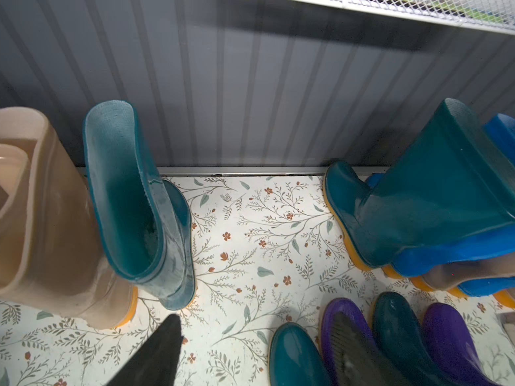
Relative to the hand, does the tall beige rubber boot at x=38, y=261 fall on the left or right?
left
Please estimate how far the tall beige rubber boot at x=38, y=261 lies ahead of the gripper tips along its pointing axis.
4.7 cm
